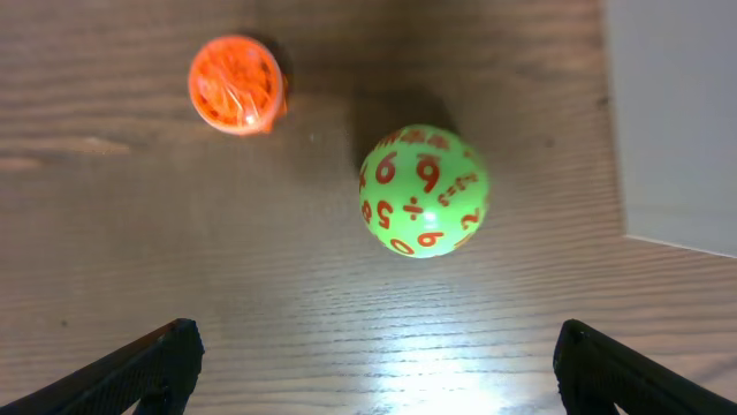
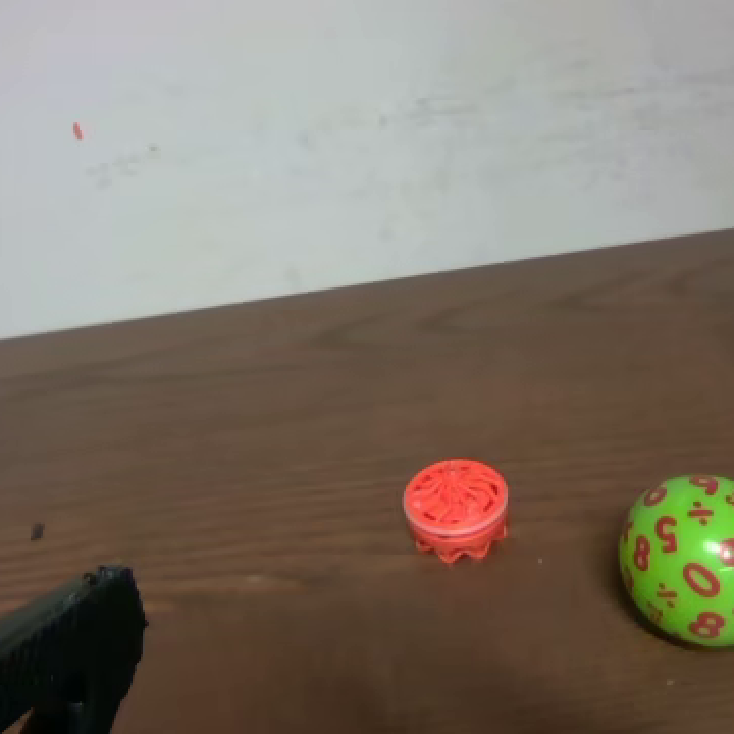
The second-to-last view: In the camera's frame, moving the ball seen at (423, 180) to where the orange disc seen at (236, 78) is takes 3.8 inches to the left, 2.3 inches up and 1.6 inches forward.
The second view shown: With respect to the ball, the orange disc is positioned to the left in the frame.
